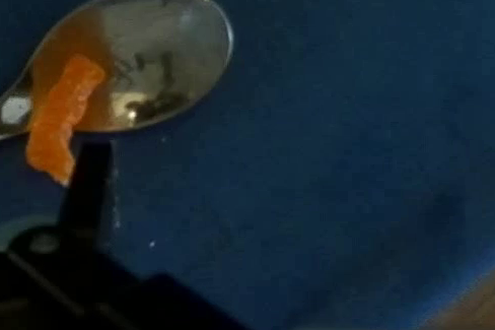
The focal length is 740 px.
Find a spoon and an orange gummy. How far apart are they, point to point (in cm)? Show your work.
Spoon: at (148, 29), depth ≈ 18.8 cm
Orange gummy: at (58, 111), depth ≈ 18.6 cm
Difference across the image ≈ 3.0 cm
Depth difference = 18.8 − 18.6 = 0.2 cm
Straight-line distance = √(difference across the image² + depth difference²) = √(3.0² + 0.2²) = 3.0 cm
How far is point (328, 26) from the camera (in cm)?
19.1
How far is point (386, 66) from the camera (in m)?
0.193
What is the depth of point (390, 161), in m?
0.200
